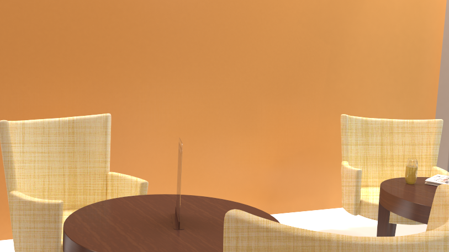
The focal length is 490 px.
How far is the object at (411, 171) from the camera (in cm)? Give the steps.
Opposite edges: (412, 159), (410, 184)
Actual span: about 14.9 cm
Apparent span = sqrt((412 - 410)^2 + (184 - 159)^2) = 25 px
Depth = focal length * actual span / apparent span = 490 * 14.9 / 25 = 292.0 cm
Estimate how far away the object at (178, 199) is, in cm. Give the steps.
Opposite edges: (178, 141), (180, 229)
Actual span: about 35.9 cm
Apparent span = sqrt((180 - 178)^2 + (229 - 141)^2) = 88 px
Depth = focal length * actual span / apparent span = 490 * 35.9 / 88 = 199.9 cm
